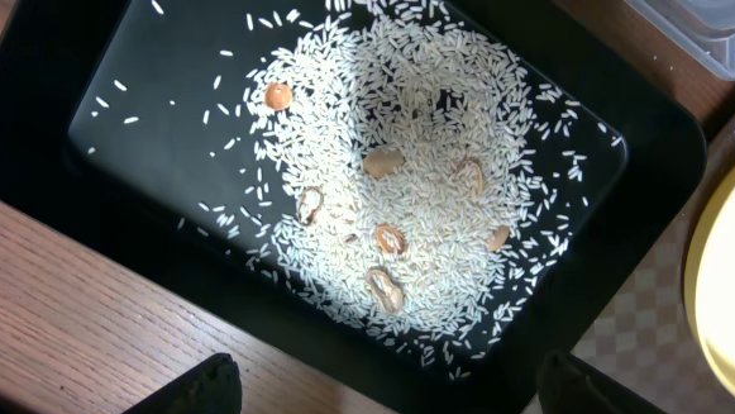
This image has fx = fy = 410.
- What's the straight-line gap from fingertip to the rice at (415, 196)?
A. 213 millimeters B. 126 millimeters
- B.
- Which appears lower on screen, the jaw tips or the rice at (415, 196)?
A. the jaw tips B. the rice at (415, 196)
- A.
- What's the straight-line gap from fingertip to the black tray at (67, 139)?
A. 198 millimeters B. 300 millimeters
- A.
